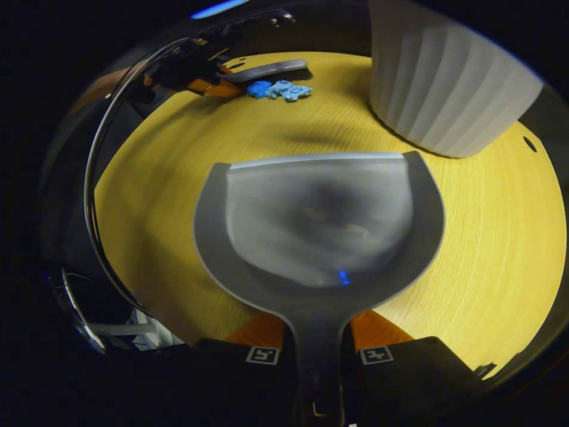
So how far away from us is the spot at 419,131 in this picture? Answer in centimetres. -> Its depth is about 15.6 cm.
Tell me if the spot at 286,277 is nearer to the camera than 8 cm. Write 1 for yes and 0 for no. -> 0
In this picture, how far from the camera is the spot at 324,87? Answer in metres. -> Estimated at 0.258 m.
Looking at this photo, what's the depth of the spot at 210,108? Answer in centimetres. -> 31.0 cm, roughly.
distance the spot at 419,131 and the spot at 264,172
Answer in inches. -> About 7.3 in.
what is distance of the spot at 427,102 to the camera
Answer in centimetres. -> Estimated at 11.5 cm.
